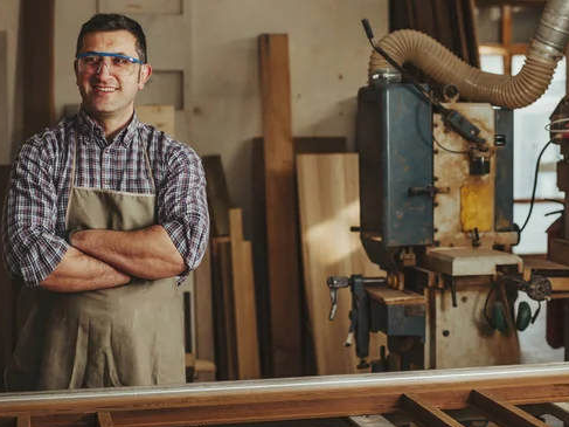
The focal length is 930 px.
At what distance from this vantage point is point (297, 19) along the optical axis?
4.89 m

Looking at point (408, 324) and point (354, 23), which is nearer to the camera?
point (408, 324)

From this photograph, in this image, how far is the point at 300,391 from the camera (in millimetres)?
1702

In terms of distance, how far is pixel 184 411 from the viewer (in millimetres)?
1605

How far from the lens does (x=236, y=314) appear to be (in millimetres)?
4578

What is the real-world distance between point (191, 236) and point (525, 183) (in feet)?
20.8

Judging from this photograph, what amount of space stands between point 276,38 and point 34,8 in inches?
47.9

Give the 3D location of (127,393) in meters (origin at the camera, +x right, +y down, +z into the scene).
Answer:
(-0.28, 0.33, 1.70)

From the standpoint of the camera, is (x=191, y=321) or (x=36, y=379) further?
(x=191, y=321)

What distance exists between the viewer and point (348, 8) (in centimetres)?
494

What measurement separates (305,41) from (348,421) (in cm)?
350

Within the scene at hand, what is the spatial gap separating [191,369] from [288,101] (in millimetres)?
1460

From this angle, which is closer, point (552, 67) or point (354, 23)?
point (552, 67)

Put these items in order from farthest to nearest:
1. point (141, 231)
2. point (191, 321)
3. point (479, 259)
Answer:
point (191, 321) > point (479, 259) > point (141, 231)

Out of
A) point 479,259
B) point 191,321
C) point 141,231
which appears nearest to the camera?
point 141,231

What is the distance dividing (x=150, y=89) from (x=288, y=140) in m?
0.75

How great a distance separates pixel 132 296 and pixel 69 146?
0.38 metres

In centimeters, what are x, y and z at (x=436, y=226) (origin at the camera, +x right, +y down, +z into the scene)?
(56, 5, 338)

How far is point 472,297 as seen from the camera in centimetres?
327

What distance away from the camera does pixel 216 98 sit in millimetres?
4820

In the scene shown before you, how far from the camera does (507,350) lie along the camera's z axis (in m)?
3.30

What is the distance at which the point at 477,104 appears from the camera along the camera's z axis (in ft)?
11.1

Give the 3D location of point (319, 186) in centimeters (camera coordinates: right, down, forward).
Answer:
(18, -14, 467)
